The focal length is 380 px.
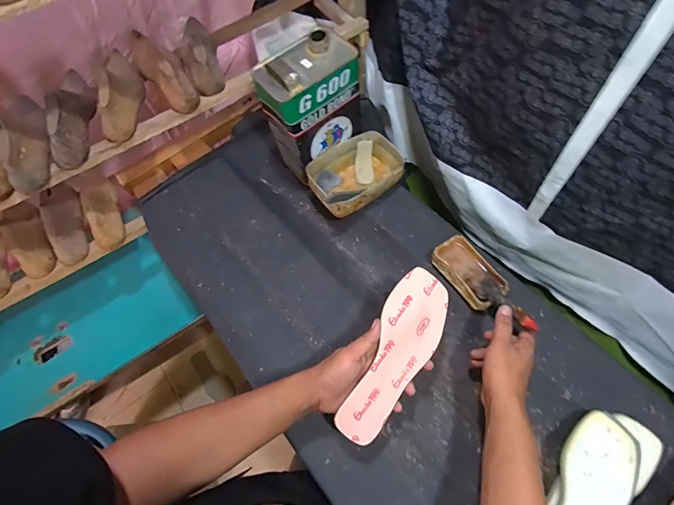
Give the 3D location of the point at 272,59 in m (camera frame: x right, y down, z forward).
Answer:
(-0.109, -0.329, 0.630)

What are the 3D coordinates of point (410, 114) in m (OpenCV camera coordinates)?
(0.199, -0.374, 0.998)

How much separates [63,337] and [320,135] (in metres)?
0.875

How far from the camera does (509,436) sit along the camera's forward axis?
42.7 cm

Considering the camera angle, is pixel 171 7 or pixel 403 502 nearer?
pixel 403 502

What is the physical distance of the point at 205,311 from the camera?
0.693 metres

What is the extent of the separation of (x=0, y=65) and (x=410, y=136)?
0.993 m

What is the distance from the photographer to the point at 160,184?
84.8 centimetres

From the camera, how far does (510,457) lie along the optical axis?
413 millimetres

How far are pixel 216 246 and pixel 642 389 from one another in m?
0.773

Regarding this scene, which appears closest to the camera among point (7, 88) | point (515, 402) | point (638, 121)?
point (515, 402)

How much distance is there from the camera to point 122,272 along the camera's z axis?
1.085 meters

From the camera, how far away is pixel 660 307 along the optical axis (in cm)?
73.6

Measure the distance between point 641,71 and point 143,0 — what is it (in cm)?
112.8

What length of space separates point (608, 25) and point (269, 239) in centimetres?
62.2

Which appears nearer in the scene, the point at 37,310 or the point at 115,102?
the point at 115,102

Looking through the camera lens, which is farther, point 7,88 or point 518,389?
point 7,88

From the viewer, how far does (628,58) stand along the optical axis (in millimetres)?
486

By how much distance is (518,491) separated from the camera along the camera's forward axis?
39.1 centimetres

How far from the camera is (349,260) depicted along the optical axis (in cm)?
74.6

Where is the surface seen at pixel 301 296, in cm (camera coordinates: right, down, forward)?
(-6.5, 7.9, 69.3)

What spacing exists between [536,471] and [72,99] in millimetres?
890

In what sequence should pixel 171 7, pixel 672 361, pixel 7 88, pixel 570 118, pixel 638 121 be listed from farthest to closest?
1. pixel 171 7
2. pixel 7 88
3. pixel 672 361
4. pixel 570 118
5. pixel 638 121
